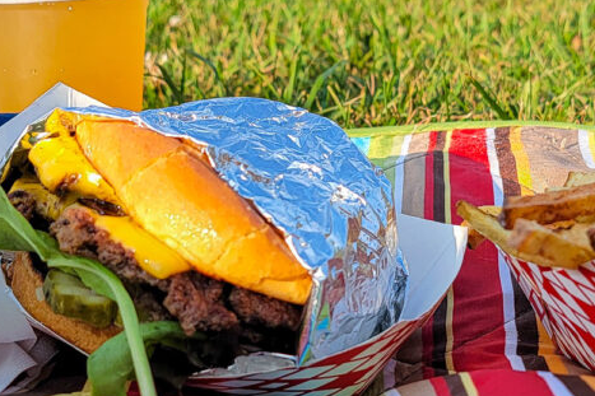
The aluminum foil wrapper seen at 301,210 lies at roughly 365 mm from the camera.
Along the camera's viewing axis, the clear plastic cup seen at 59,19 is 517 mm out.
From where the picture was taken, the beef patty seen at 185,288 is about 345 mm away.
